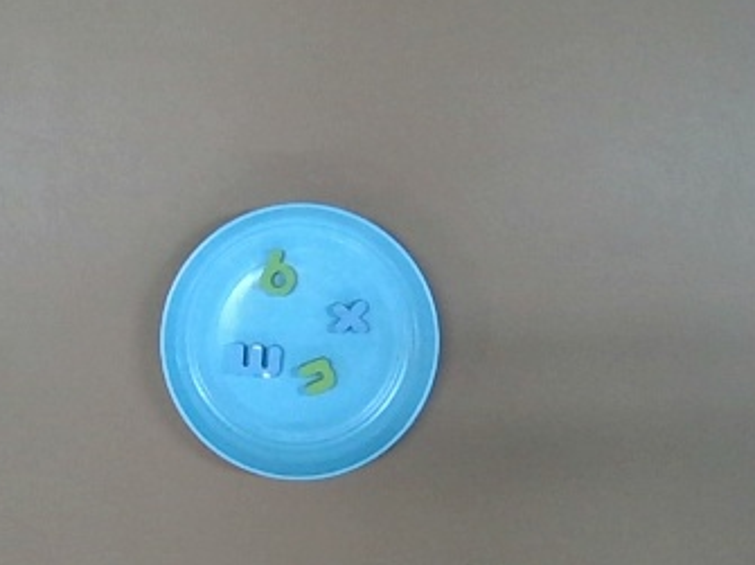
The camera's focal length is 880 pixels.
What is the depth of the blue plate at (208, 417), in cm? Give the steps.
Physical span ≈ 20.0 cm
Edges: (174, 404), (424, 279)
Apparent span = √((424 - 174)² + (404 - 279)²) = 280 px
Distance = focal length × physical span / apparent span = 880 × 20.0 / 280 = 62.9 cm
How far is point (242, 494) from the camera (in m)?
0.657
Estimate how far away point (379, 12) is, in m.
0.639
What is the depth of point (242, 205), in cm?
64.5
